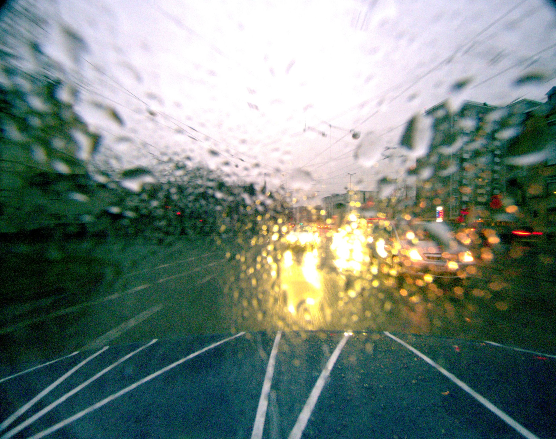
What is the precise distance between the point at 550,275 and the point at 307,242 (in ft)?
31.9

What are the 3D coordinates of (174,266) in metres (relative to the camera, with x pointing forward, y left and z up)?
(8.25, 4.10, -1.87)

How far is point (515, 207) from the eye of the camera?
90.5 feet

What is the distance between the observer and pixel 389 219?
5293cm

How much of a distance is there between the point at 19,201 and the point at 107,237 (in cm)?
1476

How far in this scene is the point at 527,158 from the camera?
1027 inches

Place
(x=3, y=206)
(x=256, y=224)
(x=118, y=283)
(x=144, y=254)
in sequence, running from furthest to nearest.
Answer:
(x=256, y=224) > (x=3, y=206) > (x=144, y=254) > (x=118, y=283)

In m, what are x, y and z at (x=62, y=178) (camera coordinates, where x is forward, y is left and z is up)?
(28.18, 28.67, 5.45)

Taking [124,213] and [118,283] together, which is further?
[124,213]

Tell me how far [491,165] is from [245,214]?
88.2m

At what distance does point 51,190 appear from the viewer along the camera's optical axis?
2690cm

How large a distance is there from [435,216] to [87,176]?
91.4m

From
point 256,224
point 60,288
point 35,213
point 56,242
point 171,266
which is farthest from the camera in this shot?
point 256,224

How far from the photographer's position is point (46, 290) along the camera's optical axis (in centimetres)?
497

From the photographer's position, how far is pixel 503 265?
8144 mm

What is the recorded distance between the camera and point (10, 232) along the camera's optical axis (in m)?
25.9

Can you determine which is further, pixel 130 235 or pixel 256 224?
pixel 256 224

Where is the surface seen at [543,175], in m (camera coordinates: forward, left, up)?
(24.40, -31.42, 5.14)

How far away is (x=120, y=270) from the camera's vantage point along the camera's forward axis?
765 centimetres

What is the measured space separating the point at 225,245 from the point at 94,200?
24.5 m

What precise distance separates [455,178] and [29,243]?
304ft

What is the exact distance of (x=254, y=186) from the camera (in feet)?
115

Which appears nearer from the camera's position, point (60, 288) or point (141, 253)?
point (60, 288)
